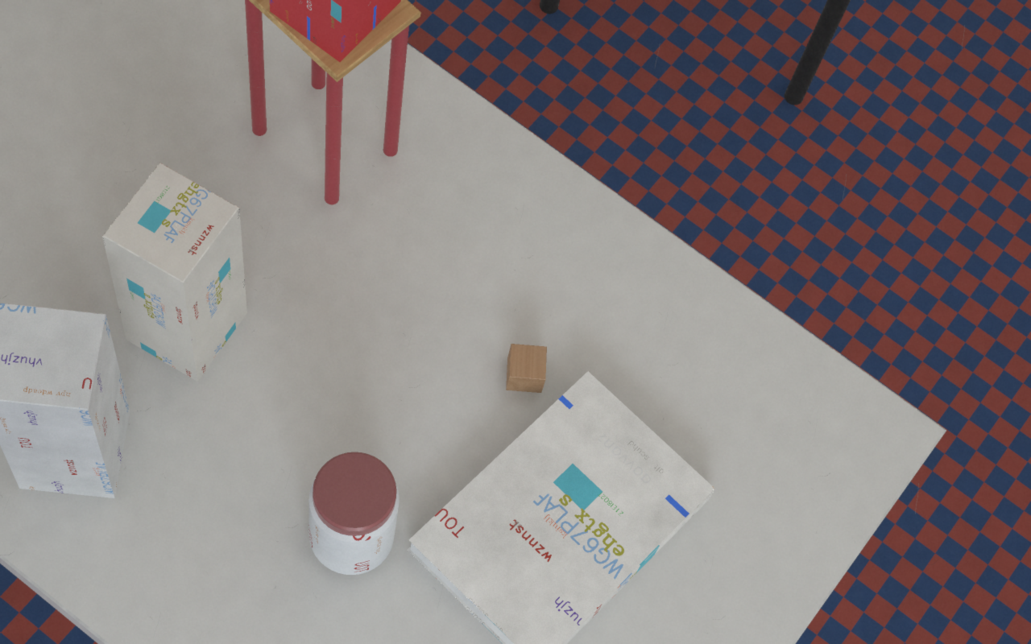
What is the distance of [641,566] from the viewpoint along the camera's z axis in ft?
4.715

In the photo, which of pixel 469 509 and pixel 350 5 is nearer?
pixel 350 5

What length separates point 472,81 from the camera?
2.589m

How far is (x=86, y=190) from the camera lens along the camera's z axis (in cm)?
153.4

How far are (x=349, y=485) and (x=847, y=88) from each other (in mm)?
1520

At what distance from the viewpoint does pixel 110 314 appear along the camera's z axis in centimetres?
149.1

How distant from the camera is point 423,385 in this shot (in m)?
1.494

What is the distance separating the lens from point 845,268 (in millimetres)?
2528

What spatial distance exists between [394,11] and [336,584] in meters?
0.445

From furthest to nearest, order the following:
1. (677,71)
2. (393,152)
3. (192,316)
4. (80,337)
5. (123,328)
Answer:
(677,71), (393,152), (123,328), (192,316), (80,337)

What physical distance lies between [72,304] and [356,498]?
0.327 m

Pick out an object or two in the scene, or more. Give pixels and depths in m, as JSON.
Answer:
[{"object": "jar", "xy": [353, 513], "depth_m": 1.327}]

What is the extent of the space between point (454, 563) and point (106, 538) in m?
0.272

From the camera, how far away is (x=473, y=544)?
1.415m

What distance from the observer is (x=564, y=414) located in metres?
1.467

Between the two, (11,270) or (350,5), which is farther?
(11,270)

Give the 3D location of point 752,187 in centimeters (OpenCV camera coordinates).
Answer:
(33.5, -19.0, 256.6)

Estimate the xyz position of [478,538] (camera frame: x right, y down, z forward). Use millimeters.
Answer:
(-29, 169, 1417)
